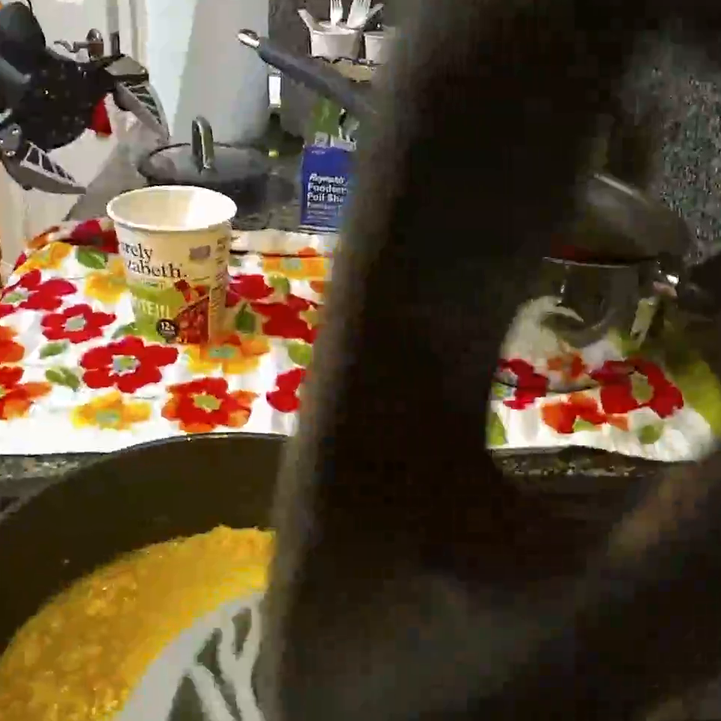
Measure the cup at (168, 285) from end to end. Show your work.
Physical size ≈ 11.8 cm
Opposite edges: (166, 341), (172, 186)
Size in pixels = √((172 − 166)² + (341 − 186)²) = 155 px
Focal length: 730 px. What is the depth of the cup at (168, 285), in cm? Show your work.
Distance = focal length × physical size ÷ size in pixels = 730 × 11.8 ÷ 155 = 55.6 cm
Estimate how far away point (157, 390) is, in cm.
48.0
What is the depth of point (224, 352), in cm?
52.4
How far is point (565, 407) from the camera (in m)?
0.481
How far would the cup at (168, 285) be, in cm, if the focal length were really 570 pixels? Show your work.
Distance = focal length × physical size ÷ size in pixels = 570 × 11.8 ÷ 155 = 43.4 cm
